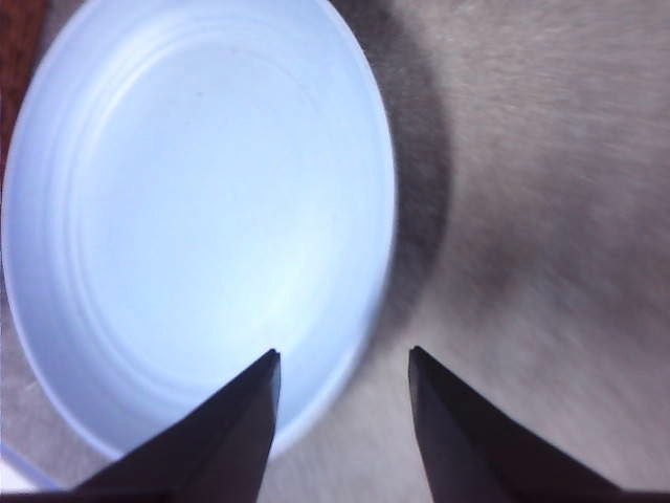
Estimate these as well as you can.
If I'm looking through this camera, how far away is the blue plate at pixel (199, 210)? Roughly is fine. 206 mm
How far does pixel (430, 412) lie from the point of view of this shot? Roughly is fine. 101 mm
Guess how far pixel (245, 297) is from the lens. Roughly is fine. 194 mm
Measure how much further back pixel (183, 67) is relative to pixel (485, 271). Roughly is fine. 60 mm
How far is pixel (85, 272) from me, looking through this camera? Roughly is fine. 229 mm
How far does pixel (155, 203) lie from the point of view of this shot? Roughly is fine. 217 mm
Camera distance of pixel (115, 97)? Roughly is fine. 230 mm
